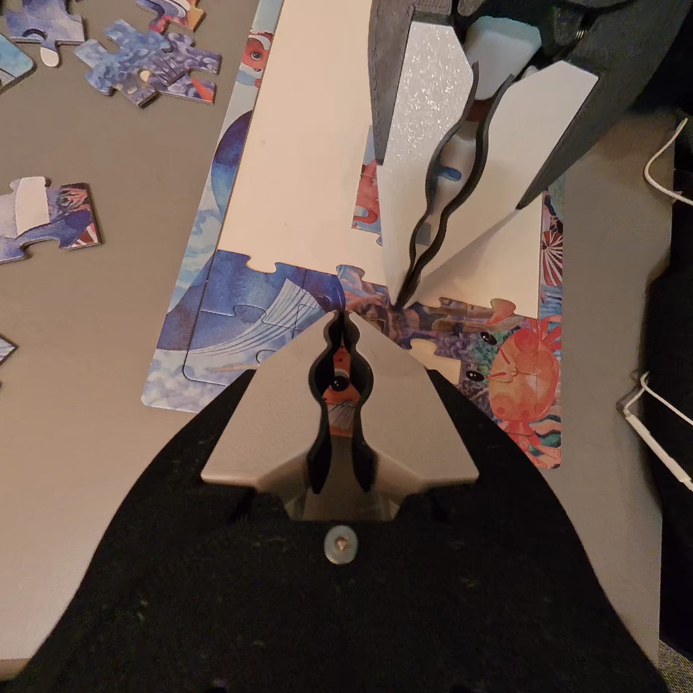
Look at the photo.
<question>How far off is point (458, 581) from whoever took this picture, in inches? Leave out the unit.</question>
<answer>1.8</answer>
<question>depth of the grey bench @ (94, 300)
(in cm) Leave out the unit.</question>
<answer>13.8</answer>
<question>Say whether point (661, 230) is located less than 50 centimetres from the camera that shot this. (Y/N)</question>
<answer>Y</answer>
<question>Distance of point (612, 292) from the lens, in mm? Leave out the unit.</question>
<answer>188</answer>
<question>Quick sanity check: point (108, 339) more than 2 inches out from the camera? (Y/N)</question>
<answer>Y</answer>
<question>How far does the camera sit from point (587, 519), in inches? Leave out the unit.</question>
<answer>6.2</answer>
